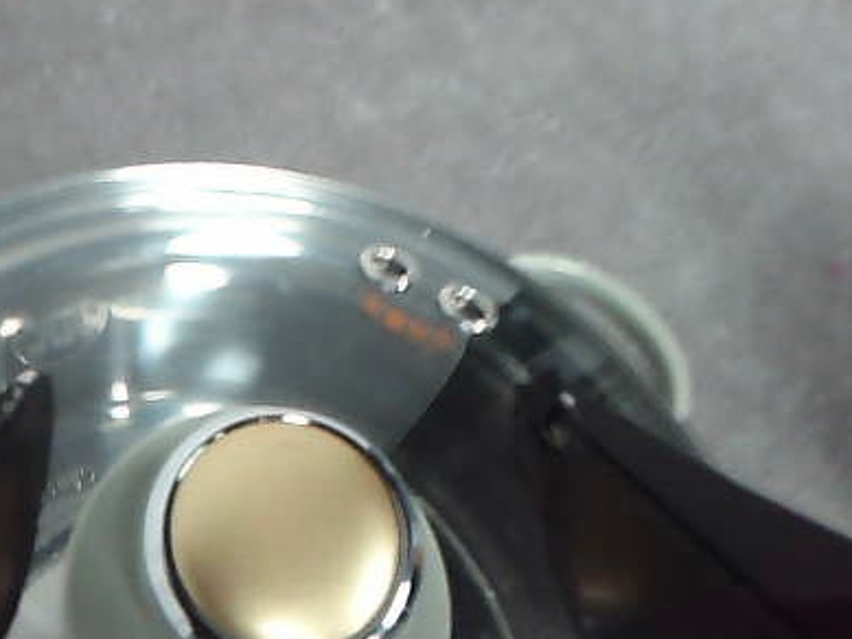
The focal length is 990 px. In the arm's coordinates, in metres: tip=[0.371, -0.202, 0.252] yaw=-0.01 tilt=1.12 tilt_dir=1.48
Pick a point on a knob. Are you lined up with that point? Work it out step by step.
Knob: pixel (283, 539)
Where the gripper would land, going straight down: (247, 533)
Offset right in the picture ≈ 0.006 m
Offset up in the picture ≈ -0.001 m
Picture right, in the arm's axes = (cos(yaw), sin(yaw)) = (cos(-0.01), sin(-0.01)) = (1.000, -0.010)
Picture up, in the arm's axes = (-sin(yaw), cos(yaw)) = (0.010, 1.000)
Move = offset right * picture right + offset up * picture up = 0.006 * (1.000, -0.010) + (-0.001) * (0.010, 1.000) = (0.006, -0.001) m
Target = tip + move = (0.371, -0.202) + (0.006, -0.001) = (0.377, -0.203) m
Length of the move = sqrt(0.006^2 + (-0.001)^2) = 0.006 m
Lined up (within 0.02 m)? 0.006 < 0.02, so yes
